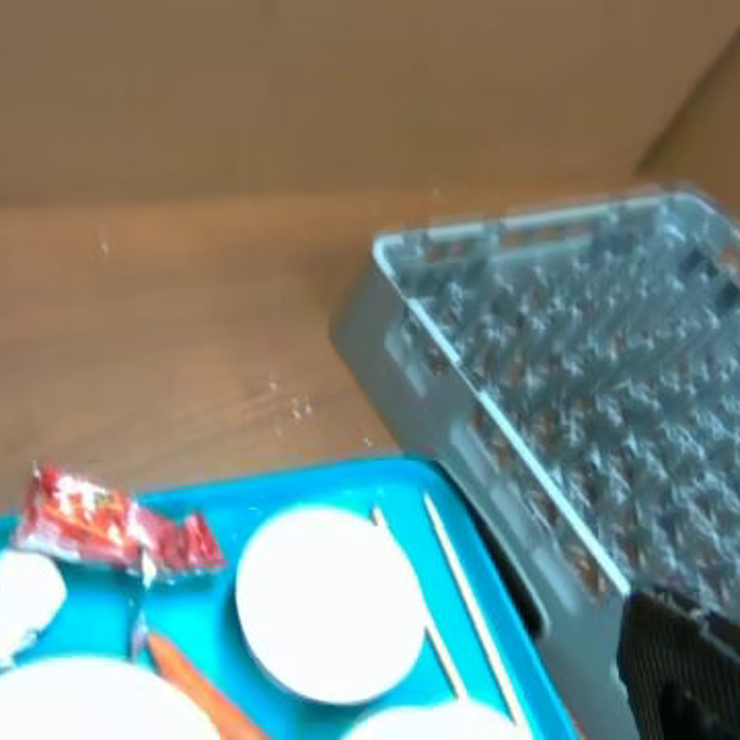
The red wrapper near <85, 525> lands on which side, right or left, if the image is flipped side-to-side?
right
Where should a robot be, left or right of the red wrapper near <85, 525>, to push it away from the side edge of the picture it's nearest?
left
